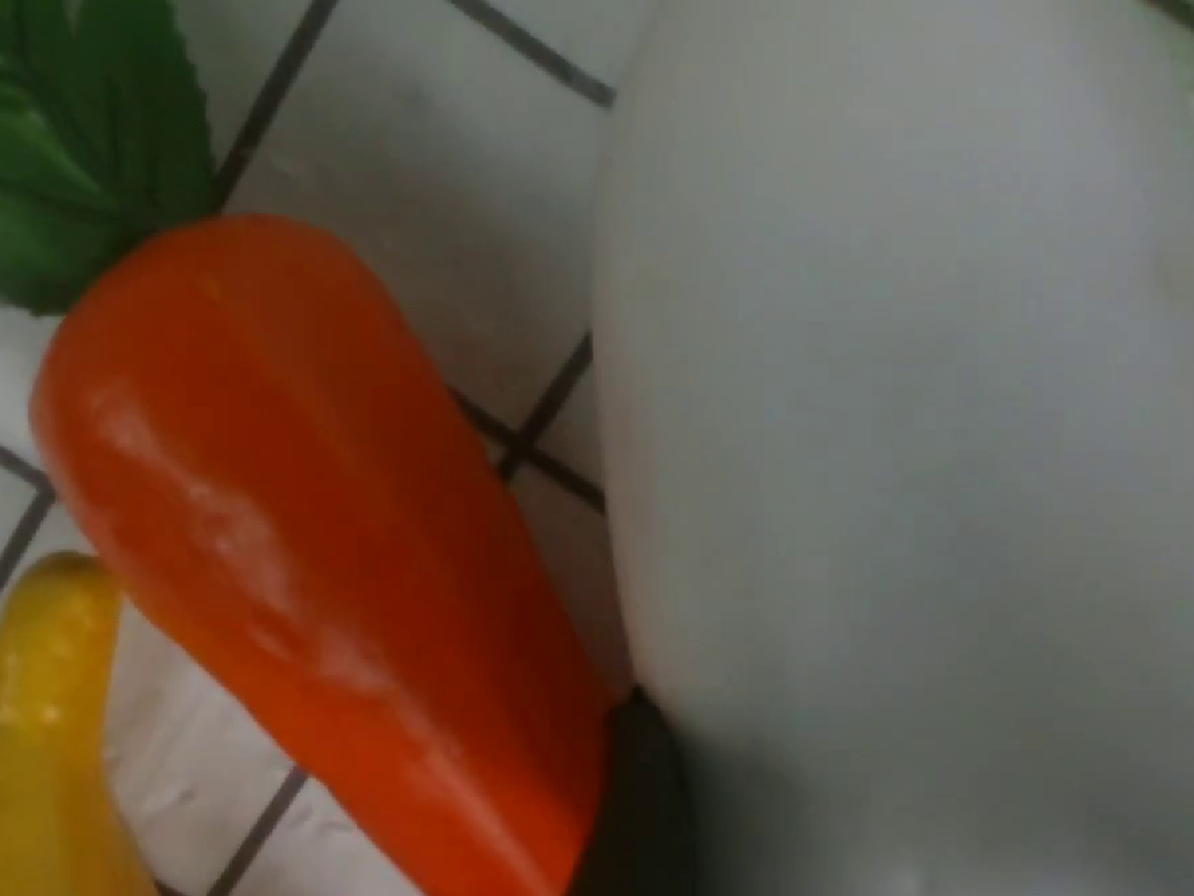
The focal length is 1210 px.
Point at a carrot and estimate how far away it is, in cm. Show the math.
Pixel: (288, 500)
Opposite edges: (225, 686), (500, 483)
Span in pixels = sqrt((500 - 225)^2 + (686 - 483)^2) = 342 px
Real span ≈ 3.8 cm
Distance = focal length * real span / span in pixels = 1210 * 3.8 / 342 = 13.4 cm
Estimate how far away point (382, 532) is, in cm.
12.5
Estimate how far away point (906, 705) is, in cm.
9.0
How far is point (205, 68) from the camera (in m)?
0.157
